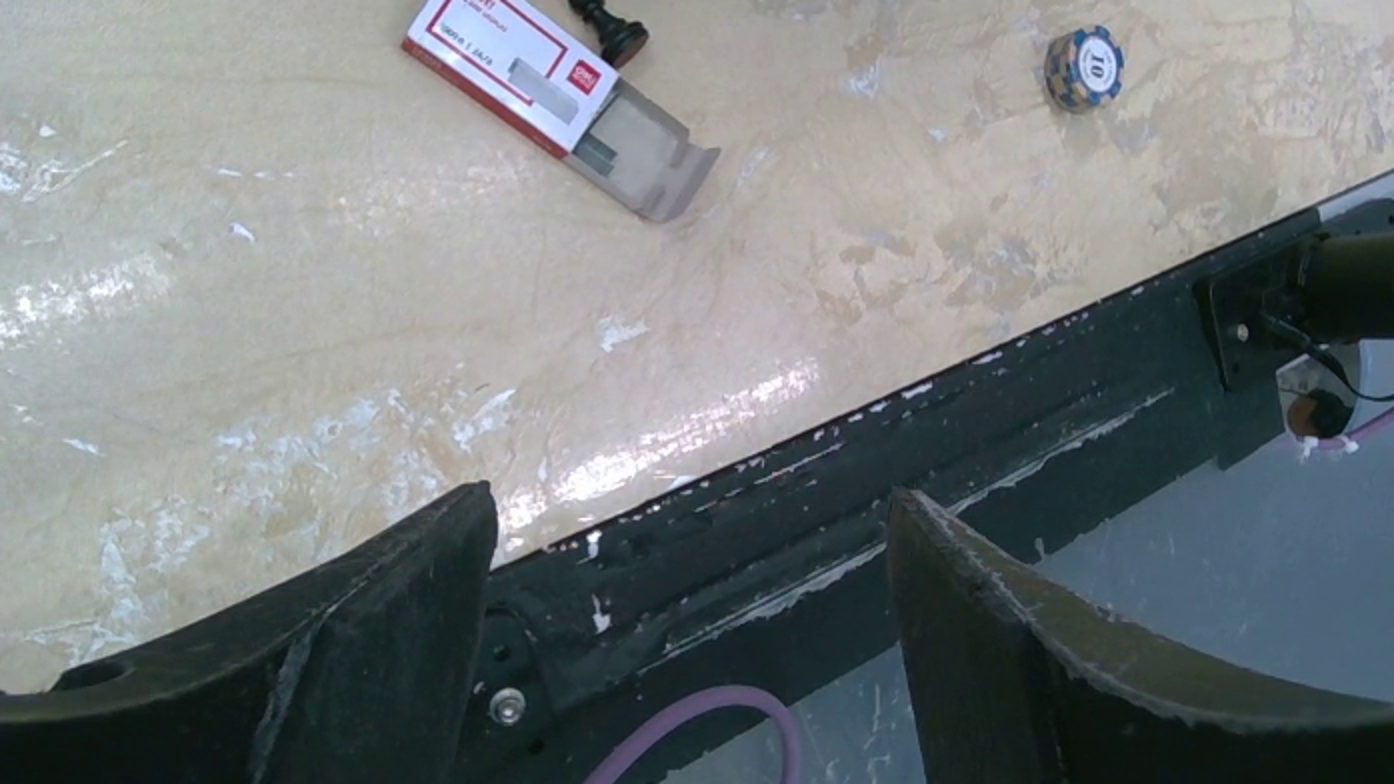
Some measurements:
Query: How far off is the black pawn at column 621, row 33 from the striped round poker chip at column 1087, row 57? Give it in centimetres.
Result: 24.6 cm
Query: Let me know the length of the small staple box. Give it in centimetres.
Result: 11.9 cm
Query: Width of the striped round poker chip at column 1087, row 57 please. Give it in centimetres.
Result: 4.2 cm
Query: What's the minimum gripper opening that fits around the small staple box? Give it in centimetres.
Result: 3.9 cm
Query: Depth of the small staple box from the viewer? Give it in centimetres.
Result: 29.9 cm
